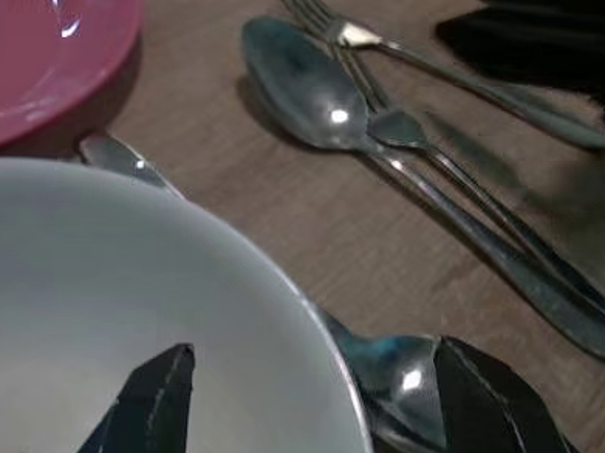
point (542,173) depth (from camera) = 286 mm.
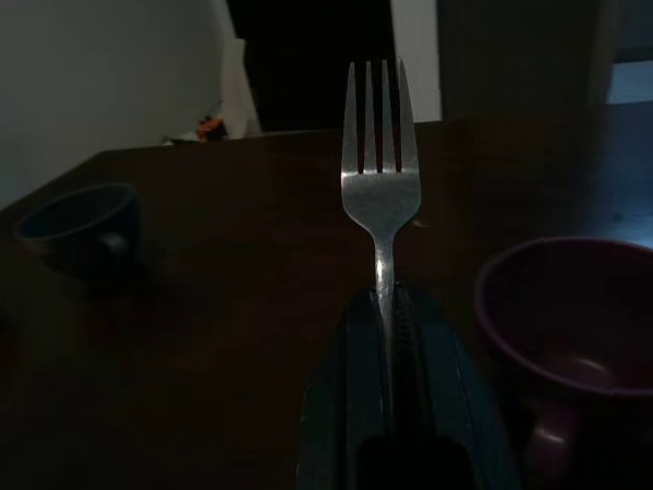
point (142,263) depth (from camera) = 396 mm.
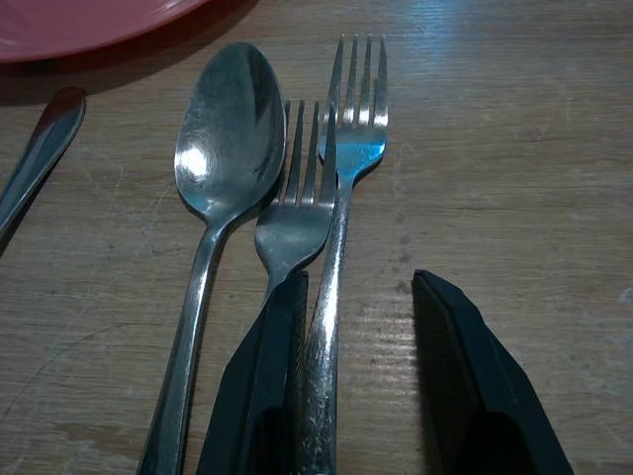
point (64,380) depth (from camera) = 105 mm.
